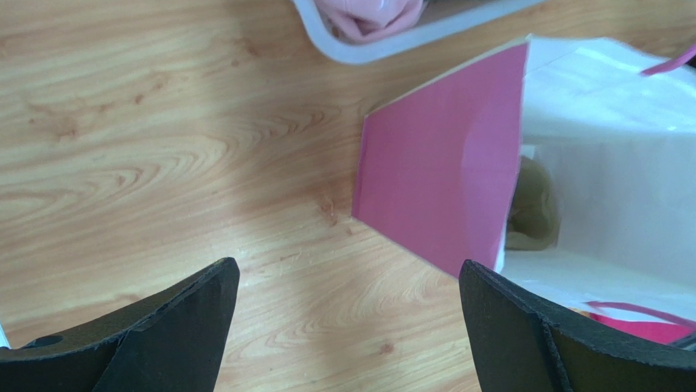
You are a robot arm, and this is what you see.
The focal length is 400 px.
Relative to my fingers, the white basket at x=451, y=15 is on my right.
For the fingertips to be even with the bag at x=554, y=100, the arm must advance 126 millimetres.
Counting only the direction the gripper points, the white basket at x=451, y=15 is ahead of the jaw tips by 255 millimetres.
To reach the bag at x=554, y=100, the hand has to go right.
